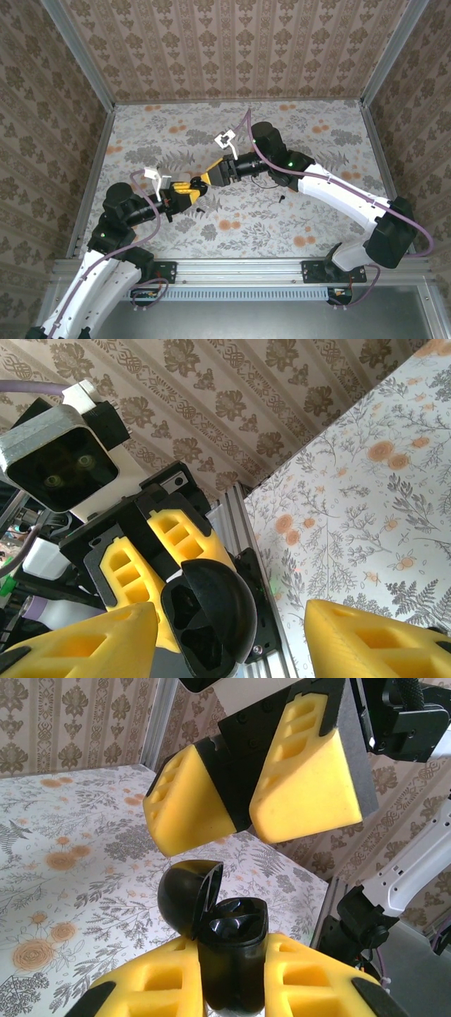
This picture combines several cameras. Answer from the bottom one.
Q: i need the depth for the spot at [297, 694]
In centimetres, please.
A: roughly 11.7 centimetres
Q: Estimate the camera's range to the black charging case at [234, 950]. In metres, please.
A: roughly 0.071 metres
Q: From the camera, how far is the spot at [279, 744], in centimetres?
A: roughly 10.0 centimetres
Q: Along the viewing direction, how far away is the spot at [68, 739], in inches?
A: roughly 27.1 inches
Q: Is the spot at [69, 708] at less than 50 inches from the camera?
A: yep
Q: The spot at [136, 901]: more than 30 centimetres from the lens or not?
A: yep
